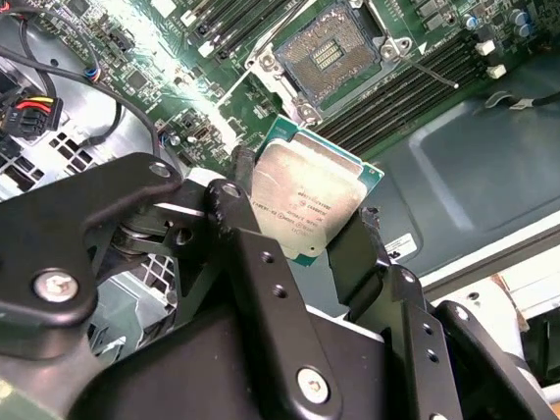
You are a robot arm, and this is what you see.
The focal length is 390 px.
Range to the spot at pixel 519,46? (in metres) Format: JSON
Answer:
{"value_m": 0.275}
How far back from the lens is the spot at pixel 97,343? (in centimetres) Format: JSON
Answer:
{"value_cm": 31.1}
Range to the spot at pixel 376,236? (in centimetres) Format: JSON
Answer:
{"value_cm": 14.0}
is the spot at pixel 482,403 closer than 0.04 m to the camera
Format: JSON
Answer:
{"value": false}
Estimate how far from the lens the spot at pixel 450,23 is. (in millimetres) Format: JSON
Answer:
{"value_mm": 265}
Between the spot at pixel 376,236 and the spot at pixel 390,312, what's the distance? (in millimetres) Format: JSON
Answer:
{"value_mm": 41}
